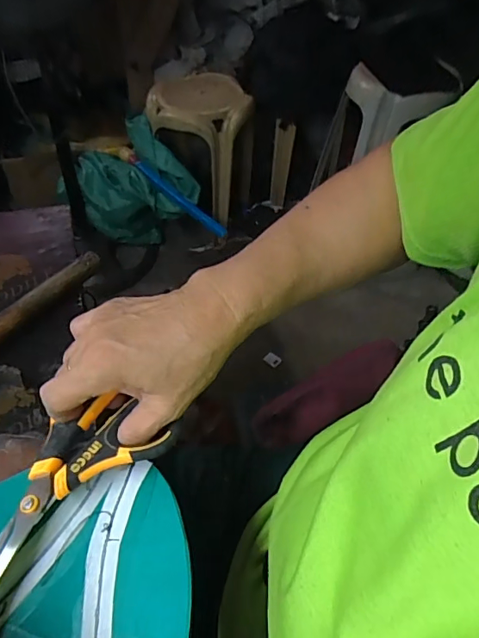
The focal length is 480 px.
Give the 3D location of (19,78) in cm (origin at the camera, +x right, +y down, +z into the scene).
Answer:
(-80.5, -86.5, 180.5)

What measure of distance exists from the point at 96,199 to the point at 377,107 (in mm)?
816

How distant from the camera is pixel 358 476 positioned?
23.5cm

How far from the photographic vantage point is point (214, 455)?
47.8cm

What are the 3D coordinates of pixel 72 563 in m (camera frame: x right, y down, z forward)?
(-0.100, 0.147, 0.268)

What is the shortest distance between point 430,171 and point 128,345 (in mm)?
200

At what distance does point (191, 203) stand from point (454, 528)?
4.404 feet

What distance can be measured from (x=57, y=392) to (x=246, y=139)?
1.512m

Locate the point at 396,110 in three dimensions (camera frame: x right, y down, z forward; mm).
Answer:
(377, -498, 1259)

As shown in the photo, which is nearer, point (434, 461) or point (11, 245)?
point (434, 461)

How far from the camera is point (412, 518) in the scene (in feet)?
0.648

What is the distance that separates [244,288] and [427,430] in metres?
0.144

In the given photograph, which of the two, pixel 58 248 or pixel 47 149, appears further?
pixel 47 149

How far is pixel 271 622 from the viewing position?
0.258 m

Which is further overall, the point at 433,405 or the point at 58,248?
the point at 58,248

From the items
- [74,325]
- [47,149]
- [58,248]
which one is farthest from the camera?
[47,149]

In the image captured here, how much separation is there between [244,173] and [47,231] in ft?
4.213

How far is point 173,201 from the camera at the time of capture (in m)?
1.437

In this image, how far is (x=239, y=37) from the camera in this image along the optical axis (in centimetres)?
167.1

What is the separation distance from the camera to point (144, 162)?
4.790 feet

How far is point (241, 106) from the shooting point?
4.558 feet

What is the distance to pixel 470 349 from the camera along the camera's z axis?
0.673ft

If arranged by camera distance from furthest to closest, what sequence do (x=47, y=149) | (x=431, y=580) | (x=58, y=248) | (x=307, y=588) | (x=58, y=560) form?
(x=47, y=149)
(x=58, y=248)
(x=58, y=560)
(x=307, y=588)
(x=431, y=580)
